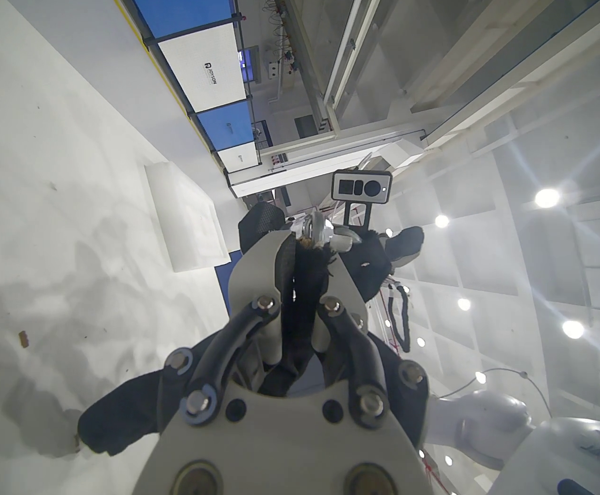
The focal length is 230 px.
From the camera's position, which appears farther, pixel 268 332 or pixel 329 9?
pixel 329 9

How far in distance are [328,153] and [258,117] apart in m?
2.783

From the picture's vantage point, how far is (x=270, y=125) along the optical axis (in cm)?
645.5

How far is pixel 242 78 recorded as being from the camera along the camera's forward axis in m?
3.388

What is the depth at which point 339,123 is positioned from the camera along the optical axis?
5.908 metres

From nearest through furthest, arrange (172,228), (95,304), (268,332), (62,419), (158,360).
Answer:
(268,332) < (62,419) < (95,304) < (158,360) < (172,228)

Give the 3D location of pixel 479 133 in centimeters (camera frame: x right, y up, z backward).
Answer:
(303.4, 191.5, -380.5)

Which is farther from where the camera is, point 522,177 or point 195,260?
point 522,177

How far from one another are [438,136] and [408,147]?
1.943 feet

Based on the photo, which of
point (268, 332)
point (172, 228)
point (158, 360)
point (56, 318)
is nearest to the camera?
point (268, 332)

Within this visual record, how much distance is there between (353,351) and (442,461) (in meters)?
8.093

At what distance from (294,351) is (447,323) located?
254.96 inches

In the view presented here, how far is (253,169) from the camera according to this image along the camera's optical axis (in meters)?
5.439

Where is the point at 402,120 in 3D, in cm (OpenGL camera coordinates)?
(207.0, 256.5, -461.3)

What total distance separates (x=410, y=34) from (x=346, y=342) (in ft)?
19.561

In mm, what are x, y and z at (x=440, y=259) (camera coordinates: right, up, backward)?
(3159, -271, -5163)

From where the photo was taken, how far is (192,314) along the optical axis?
1.328 ft

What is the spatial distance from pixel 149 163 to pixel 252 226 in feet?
1.145

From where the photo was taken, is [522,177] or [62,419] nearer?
[62,419]

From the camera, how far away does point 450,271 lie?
4.966 metres

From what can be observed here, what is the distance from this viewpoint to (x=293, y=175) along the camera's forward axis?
5.507m

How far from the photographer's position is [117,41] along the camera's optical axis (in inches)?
71.87

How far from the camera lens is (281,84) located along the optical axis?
6.108 m
